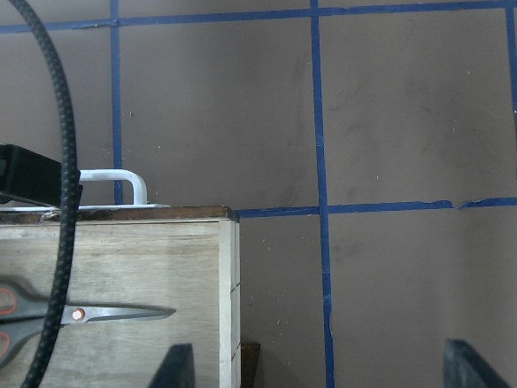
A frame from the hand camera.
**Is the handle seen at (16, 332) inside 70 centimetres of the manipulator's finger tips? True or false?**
true

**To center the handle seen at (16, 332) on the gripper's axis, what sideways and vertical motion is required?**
left by 24.7 centimetres, then down by 7.5 centimetres

